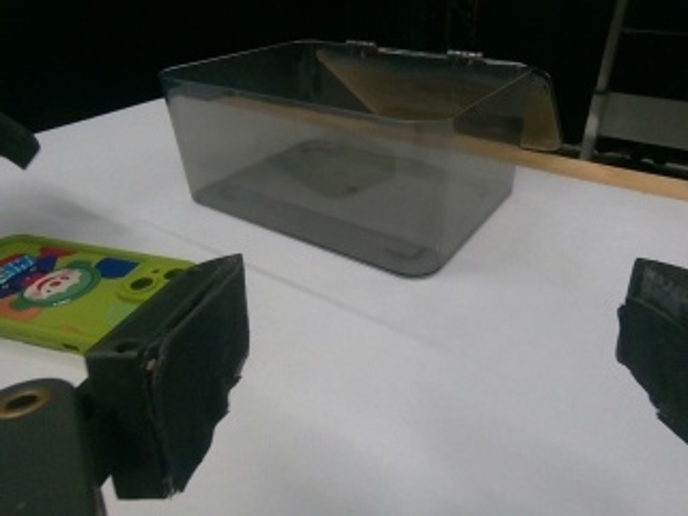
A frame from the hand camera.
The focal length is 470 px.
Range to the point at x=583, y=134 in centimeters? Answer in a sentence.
It's roughly 155.3cm from the lens.
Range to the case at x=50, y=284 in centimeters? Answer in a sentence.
It's roughly 28.1cm from the lens.
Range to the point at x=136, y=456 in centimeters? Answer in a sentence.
It's roughly 6.9cm from the lens.
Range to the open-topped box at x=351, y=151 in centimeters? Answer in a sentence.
It's roughly 26.3cm from the lens.
